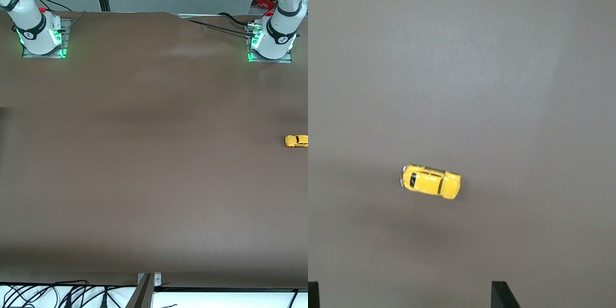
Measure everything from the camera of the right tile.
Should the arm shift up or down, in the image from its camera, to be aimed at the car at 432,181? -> Up.
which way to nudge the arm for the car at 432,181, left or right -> Right.
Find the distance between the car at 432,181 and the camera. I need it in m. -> 0.513 m.
